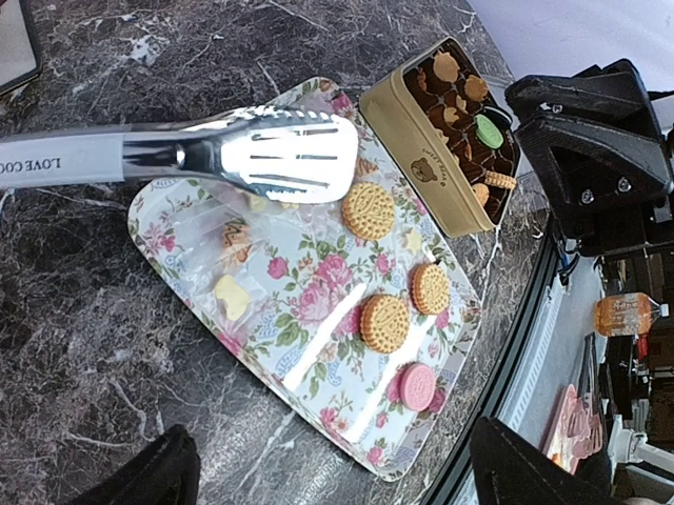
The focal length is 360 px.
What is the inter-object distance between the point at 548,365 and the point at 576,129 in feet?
1.746

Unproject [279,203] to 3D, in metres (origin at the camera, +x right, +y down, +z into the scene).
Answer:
(-0.034, -0.035, 0.247)

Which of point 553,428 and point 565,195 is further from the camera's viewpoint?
point 553,428

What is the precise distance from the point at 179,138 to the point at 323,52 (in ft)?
0.750

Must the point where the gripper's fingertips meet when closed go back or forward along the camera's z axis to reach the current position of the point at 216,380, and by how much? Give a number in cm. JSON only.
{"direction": "forward", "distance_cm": 11.6}

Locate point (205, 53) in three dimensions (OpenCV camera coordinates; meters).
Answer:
(-0.094, -0.154, 0.236)

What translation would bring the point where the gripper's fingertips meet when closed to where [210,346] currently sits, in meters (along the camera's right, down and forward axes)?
(-0.076, 0.003, 0.118)

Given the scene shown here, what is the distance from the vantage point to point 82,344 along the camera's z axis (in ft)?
0.539

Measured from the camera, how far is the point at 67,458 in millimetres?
144

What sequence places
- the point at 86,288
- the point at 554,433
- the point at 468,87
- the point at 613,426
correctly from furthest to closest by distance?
the point at 613,426 → the point at 554,433 → the point at 468,87 → the point at 86,288

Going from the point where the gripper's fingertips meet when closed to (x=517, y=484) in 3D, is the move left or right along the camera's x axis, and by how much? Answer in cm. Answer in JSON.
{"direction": "right", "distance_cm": 4.1}

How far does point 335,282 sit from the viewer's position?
0.269 m

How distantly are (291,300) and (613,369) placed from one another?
150.69 inches

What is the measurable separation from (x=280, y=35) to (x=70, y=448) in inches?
13.79

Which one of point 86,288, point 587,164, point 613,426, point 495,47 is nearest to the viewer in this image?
point 587,164

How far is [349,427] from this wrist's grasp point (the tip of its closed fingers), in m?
0.183

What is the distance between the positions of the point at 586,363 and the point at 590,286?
22.9 centimetres

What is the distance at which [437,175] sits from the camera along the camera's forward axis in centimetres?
32.6

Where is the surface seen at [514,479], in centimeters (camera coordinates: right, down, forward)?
(4.3, 5.2, 6.5)

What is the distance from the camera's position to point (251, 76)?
258 mm

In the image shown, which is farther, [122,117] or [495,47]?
[495,47]

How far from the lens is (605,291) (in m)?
0.855

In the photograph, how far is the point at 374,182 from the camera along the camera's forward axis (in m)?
0.307

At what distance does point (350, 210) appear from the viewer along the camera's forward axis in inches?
10.79

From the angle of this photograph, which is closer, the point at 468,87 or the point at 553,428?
the point at 468,87

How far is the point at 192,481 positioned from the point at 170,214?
0.159 m

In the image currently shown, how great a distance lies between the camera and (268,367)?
0.227 m
